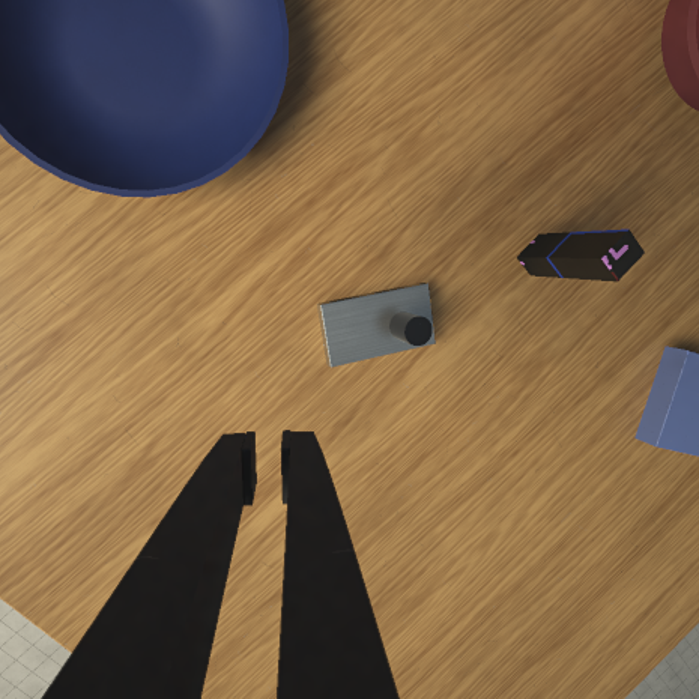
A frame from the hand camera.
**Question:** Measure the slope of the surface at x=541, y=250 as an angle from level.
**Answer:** Around 90°

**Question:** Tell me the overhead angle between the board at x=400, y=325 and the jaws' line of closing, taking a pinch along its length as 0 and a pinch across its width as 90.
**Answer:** Around 9°

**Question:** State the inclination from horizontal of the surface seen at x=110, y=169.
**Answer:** Around 46°

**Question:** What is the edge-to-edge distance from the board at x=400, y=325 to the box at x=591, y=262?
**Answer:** Around 6.2 cm

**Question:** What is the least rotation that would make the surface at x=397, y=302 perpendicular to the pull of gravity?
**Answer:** Around 0°

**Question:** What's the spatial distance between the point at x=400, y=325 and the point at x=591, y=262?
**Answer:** Around 9.9 cm

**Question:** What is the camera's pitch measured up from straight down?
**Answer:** Around 21°

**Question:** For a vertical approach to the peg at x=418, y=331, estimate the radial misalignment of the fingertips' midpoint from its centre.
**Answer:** Around 9.9 cm

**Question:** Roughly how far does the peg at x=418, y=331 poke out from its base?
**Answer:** Around 2.1 cm

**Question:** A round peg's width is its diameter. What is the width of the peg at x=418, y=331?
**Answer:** Around 1.6 cm

